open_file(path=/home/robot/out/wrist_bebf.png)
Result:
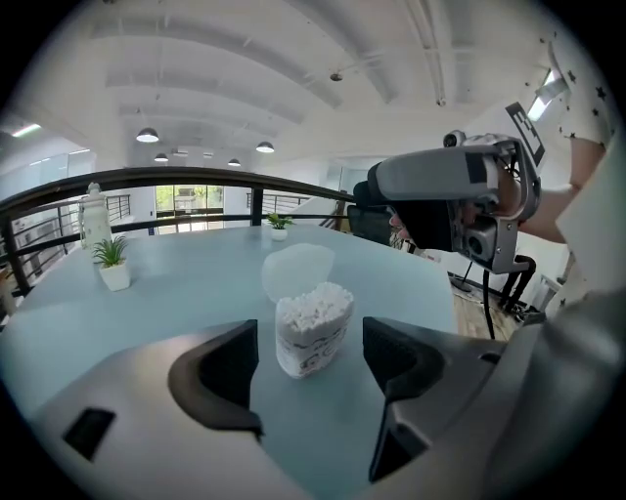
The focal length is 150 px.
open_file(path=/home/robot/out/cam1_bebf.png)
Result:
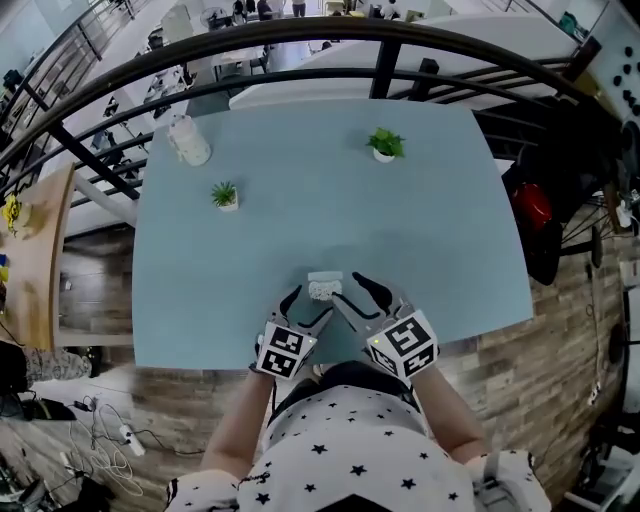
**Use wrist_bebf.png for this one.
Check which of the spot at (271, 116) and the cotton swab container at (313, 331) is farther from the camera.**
The spot at (271, 116).

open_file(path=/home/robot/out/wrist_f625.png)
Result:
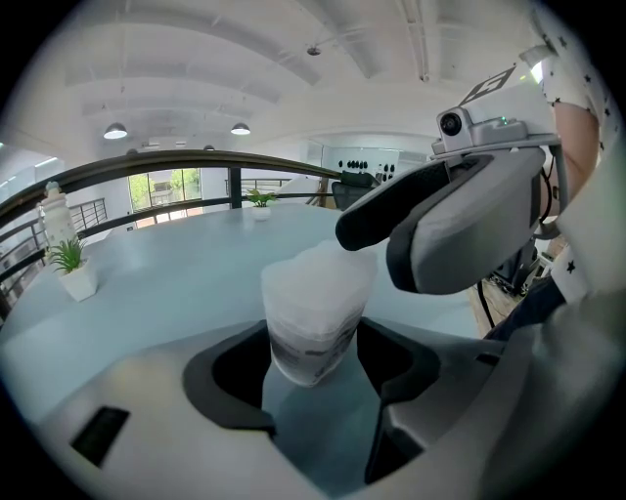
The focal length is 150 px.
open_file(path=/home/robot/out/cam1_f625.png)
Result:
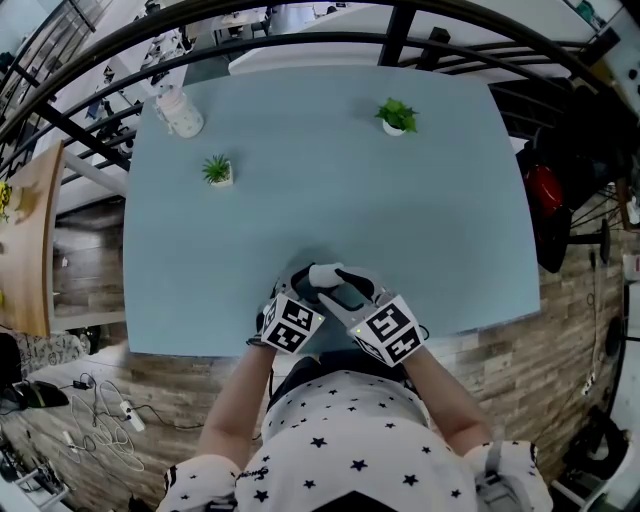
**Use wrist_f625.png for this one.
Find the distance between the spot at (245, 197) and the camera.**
0.727 metres.

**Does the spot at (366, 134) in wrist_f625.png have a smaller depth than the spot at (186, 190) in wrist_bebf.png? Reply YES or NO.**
YES.

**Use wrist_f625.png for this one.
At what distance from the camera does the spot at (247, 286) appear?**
0.171 metres.

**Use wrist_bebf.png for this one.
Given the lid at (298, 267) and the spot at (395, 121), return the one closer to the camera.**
The lid at (298, 267).

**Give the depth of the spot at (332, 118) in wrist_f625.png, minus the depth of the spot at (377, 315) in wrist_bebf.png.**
2.694 metres.

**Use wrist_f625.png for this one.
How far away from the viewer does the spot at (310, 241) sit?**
0.322 metres.

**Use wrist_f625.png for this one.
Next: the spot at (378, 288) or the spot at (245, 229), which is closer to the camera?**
The spot at (378, 288).

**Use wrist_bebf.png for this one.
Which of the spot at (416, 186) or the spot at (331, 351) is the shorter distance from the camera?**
The spot at (416, 186).

